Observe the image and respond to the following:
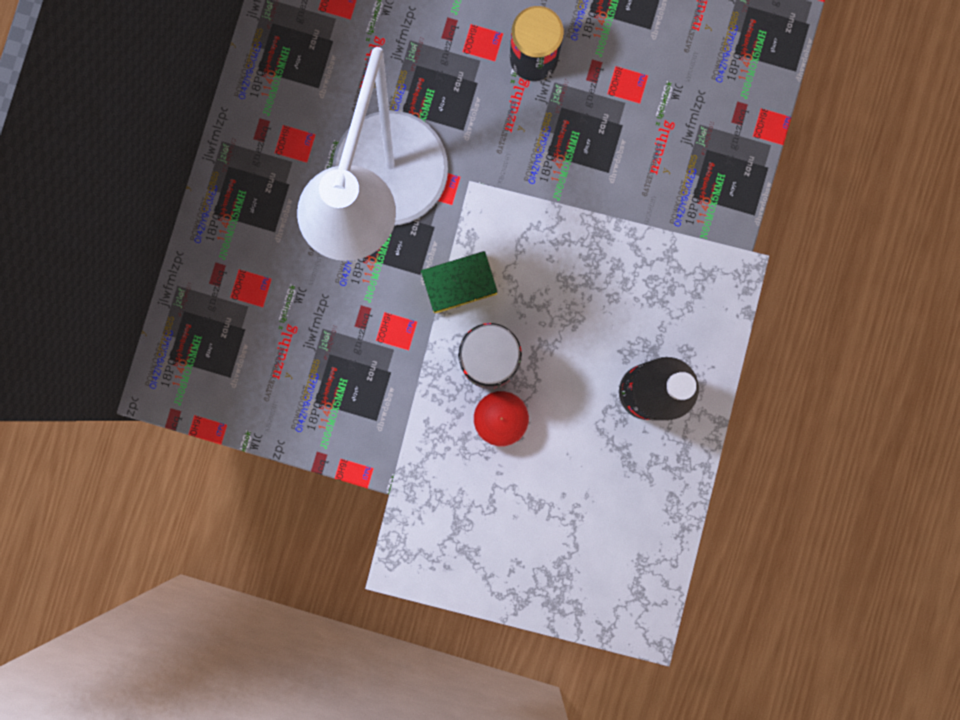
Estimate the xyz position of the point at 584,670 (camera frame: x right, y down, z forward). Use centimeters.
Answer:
(20.9, 62.1, 248.4)

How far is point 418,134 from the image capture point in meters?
1.670

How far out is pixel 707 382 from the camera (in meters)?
1.670

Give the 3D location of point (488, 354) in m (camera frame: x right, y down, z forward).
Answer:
(0.010, -0.007, 1.524)

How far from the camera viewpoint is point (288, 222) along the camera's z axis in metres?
1.683

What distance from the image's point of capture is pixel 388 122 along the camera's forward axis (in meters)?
1.520

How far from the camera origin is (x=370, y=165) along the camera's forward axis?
5.473 feet

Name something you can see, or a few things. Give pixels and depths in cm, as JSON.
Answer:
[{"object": "sponge", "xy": [459, 282], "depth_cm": 164.6}, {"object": "can", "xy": [535, 43], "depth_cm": 157.0}]

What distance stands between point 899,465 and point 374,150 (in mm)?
1382

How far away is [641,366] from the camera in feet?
4.992

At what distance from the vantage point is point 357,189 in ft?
4.114

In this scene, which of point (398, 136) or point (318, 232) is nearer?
point (318, 232)

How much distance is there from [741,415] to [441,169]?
3.557 feet

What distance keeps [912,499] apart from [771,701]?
0.494 meters

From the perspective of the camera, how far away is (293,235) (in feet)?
5.519

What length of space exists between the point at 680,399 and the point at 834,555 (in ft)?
4.167

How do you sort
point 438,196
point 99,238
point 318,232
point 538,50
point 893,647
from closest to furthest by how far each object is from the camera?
point 318,232 → point 99,238 → point 538,50 → point 438,196 → point 893,647

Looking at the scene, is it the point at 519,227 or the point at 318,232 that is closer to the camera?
the point at 318,232
